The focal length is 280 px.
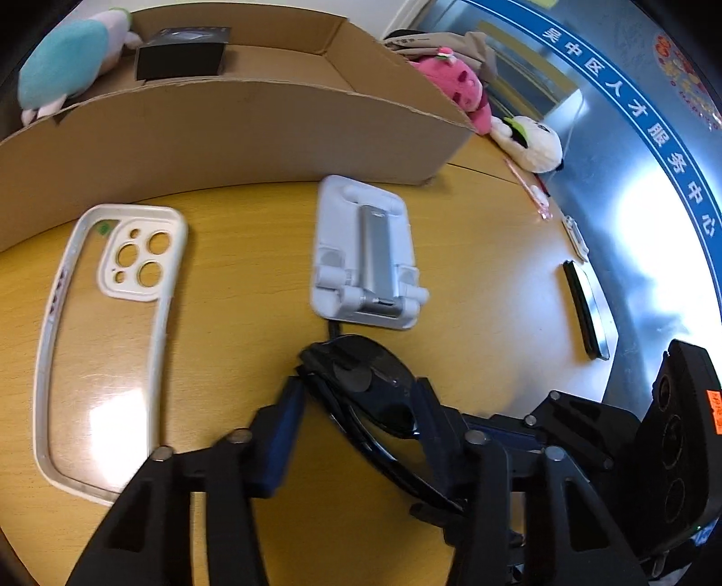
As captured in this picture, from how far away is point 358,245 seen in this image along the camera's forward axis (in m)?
0.15

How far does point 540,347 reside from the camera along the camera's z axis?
0.776 feet

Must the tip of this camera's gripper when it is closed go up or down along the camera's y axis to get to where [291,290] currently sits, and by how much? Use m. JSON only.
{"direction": "up", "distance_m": 0.045}

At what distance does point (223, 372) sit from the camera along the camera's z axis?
11.5 centimetres

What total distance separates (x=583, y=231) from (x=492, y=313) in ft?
1.94

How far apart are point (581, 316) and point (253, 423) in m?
0.43

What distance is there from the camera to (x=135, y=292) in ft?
0.35

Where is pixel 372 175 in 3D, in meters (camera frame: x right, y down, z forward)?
(0.012, -0.101, 0.192)

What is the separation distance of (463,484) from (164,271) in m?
0.15

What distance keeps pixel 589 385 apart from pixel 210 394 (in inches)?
16.74

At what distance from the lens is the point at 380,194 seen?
0.600ft

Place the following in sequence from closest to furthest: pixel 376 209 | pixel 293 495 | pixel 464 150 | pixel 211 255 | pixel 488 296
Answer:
pixel 293 495
pixel 211 255
pixel 376 209
pixel 488 296
pixel 464 150

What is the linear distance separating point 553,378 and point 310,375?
0.834 feet

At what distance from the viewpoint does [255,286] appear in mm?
137

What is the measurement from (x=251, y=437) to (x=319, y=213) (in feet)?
0.43

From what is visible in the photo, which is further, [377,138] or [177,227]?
[377,138]

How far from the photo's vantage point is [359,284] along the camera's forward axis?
0.463 feet

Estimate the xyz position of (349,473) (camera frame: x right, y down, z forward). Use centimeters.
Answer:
(-0.4, 8.1, 12.0)

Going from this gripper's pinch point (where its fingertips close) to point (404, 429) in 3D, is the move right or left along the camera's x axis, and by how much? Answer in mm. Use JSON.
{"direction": "right", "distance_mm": 21}

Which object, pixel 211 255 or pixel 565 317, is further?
pixel 565 317

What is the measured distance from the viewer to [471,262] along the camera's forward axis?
22.9cm

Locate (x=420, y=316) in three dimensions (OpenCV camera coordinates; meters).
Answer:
(0.041, 0.004, 0.179)

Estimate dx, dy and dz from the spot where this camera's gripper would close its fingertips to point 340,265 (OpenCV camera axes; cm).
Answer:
(-0.9, -5.8, 1.5)

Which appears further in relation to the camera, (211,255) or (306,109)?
(211,255)

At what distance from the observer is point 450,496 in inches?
2.47

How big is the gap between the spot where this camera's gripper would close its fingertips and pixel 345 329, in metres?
0.03

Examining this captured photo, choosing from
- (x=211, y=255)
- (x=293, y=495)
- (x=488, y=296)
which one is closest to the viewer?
(x=293, y=495)
